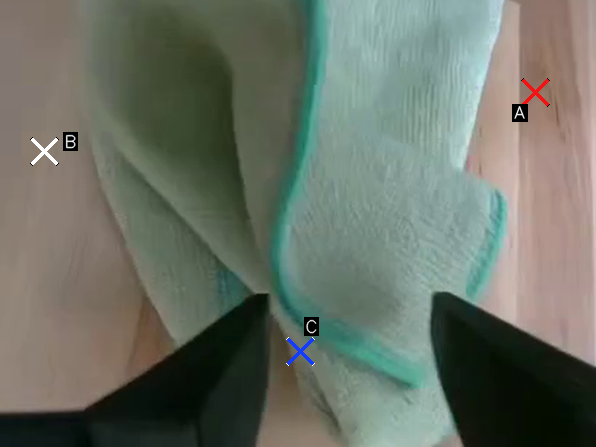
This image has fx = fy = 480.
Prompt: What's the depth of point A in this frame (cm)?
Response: About 21.4 cm.

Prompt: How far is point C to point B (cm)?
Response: About 9.2 cm.

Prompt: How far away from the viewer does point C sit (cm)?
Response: About 13.1 cm.

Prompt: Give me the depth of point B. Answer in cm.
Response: About 13.6 cm.

